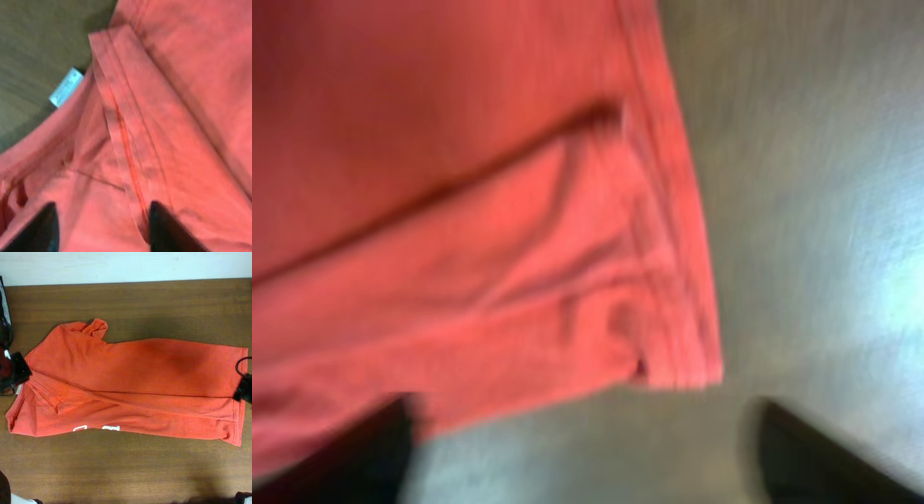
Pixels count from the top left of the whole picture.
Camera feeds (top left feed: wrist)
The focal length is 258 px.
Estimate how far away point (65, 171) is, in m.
0.217
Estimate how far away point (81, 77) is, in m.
0.213
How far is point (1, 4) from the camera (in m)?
0.201
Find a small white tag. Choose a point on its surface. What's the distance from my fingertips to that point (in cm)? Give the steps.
Where the fingertips would meet: at (103, 214), depth ~ 9.5 cm
Small white tag: at (65, 88), depth ~ 21.5 cm
Forward = object depth - fingertip depth = 21.5 - 9.5 = 12.0 cm
Right of the fingertips ~ -3.4 cm
Down from the fingertips ~ -6.3 cm
Distance = sqrt(forward**2 + right**2 + down**2) = sqrt(12.0**2 + (-3.4)**2 + (-6.3)**2) = 14.0 cm
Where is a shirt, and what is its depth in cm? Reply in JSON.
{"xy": [231, 75], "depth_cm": 22.1}
